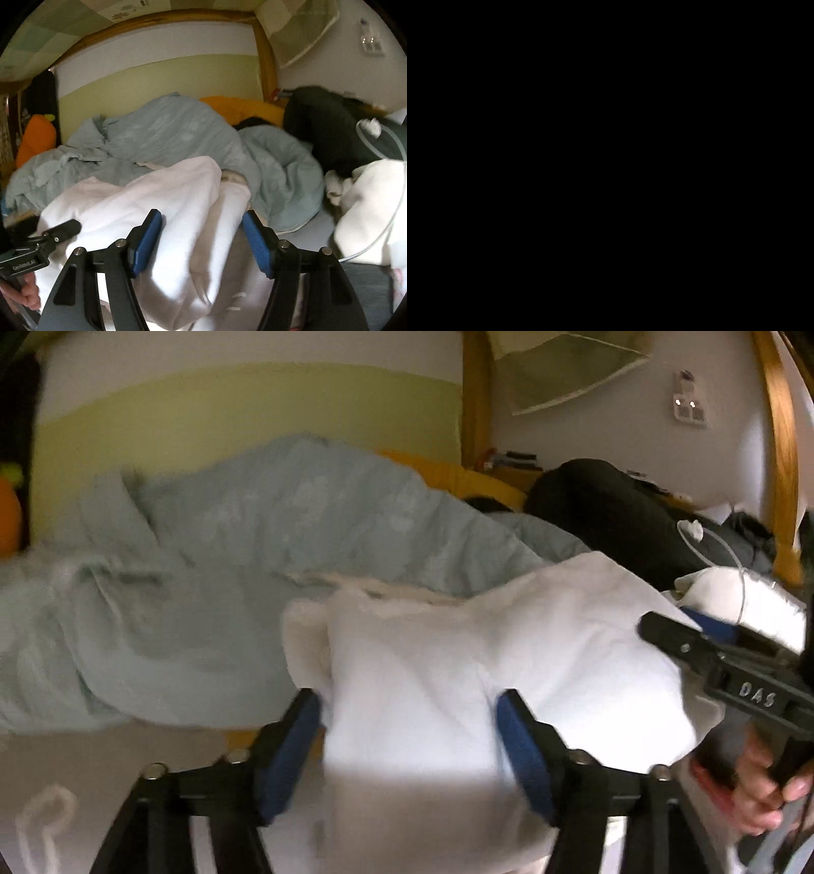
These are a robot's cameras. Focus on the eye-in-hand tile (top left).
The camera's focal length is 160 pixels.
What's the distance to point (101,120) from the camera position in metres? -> 0.734 m
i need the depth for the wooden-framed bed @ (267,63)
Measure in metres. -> 0.741 m
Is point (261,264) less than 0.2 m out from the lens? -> Yes
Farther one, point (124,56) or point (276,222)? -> Point (124,56)
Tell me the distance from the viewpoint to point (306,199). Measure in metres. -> 0.260 m
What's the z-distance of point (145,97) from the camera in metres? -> 0.783 m
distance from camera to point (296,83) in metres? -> 0.580 m
